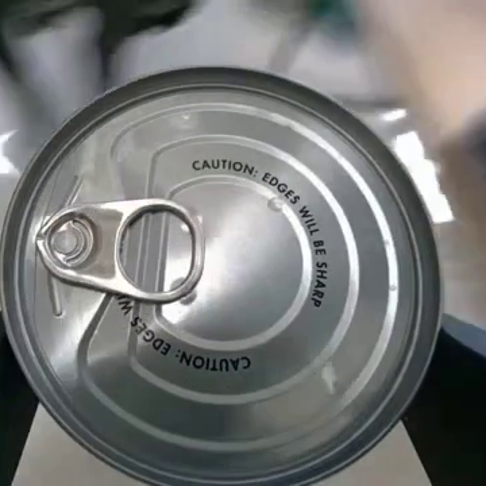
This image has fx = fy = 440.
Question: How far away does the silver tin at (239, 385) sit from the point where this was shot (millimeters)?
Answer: 76

